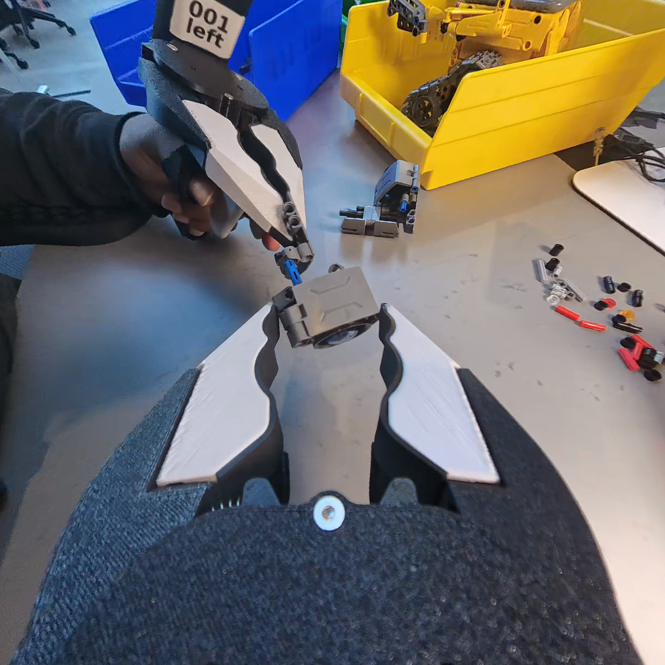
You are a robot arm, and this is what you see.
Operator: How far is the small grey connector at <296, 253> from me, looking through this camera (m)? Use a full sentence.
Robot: From the viewpoint of this photo, the small grey connector at <296, 253> is 0.143m away.
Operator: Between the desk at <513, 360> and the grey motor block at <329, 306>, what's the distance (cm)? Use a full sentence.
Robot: Measured in 3D, the distance from the desk at <513, 360> to the grey motor block at <329, 306> is 15.8cm.
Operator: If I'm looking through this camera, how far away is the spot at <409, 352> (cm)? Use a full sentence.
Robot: The camera sees the spot at <409, 352> at a depth of 9.9cm.
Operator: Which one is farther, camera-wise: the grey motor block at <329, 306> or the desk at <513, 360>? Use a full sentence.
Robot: Out of the grey motor block at <329, 306> and the desk at <513, 360>, the one further from the camera is the desk.
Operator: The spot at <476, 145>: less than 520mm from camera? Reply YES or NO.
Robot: YES
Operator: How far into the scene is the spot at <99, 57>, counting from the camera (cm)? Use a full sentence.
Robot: From the viewpoint of this photo, the spot at <99, 57> is 246.0cm away.
